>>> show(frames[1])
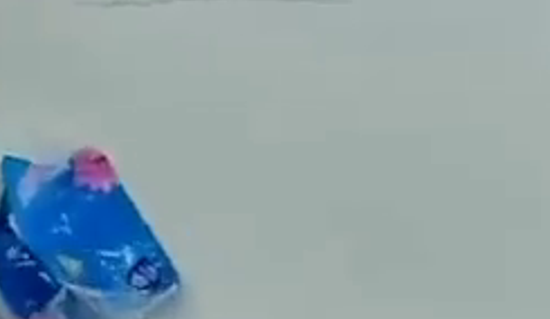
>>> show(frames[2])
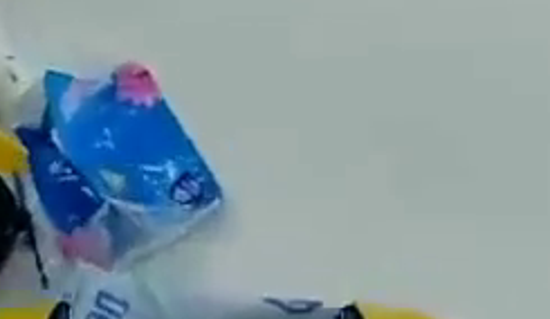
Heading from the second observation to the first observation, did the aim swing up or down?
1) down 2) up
2)
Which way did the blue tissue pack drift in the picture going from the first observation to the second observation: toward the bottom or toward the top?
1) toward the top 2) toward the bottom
1)
